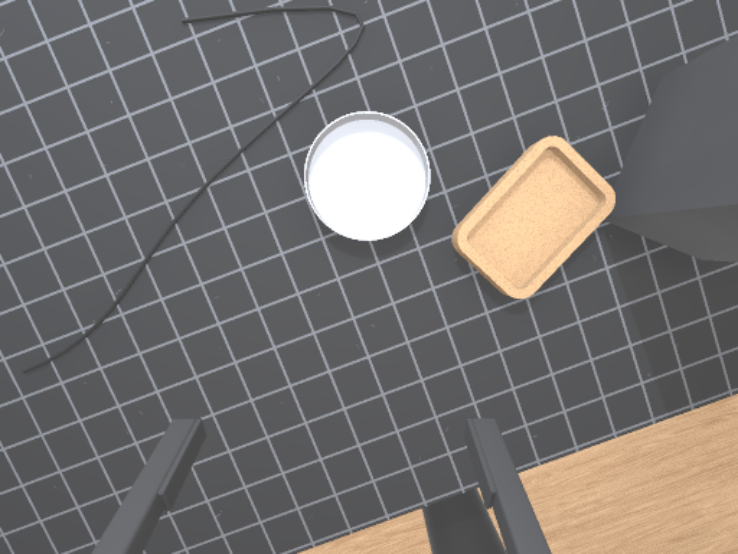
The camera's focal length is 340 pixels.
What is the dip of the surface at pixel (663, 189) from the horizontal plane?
approximately 90 degrees
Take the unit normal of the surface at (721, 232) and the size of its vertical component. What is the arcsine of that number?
approximately 0 degrees
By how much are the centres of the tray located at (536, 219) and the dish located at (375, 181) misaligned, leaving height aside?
approximately 143 mm
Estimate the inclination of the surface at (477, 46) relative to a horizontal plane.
approximately 0 degrees
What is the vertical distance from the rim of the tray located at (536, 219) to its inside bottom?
approximately 10 mm
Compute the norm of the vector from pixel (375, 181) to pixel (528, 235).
approximately 139 mm
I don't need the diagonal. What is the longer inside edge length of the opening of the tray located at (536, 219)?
approximately 105 mm
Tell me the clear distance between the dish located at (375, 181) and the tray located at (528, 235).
approximately 35 mm
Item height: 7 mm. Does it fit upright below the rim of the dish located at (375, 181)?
yes
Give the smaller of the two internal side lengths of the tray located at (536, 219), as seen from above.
approximately 68 mm
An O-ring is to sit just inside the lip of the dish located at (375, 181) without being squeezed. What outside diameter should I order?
approximately 100 mm
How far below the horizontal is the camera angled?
approximately 84 degrees
